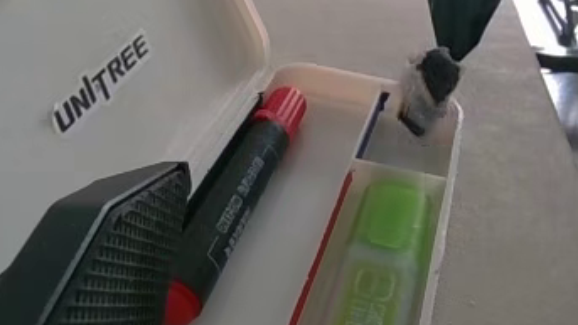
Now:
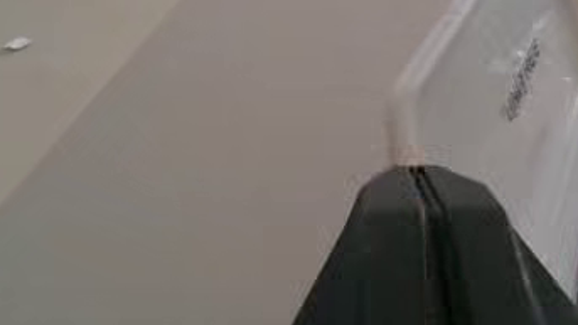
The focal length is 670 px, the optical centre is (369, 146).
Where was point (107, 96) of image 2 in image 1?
out of view
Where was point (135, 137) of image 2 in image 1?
out of view
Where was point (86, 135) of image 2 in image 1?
out of view
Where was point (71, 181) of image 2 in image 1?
out of view
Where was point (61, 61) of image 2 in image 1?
out of view
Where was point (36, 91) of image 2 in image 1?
out of view
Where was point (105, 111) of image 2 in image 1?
out of view
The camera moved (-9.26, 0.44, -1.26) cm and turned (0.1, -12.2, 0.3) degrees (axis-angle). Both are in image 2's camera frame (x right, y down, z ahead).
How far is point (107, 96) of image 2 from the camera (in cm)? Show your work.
Match in image 1: out of view, so can't triangulate
Estimated depth: about 33.6 cm
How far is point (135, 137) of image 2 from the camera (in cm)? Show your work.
Match in image 1: out of view, so can't triangulate
Estimated depth: about 30.8 cm
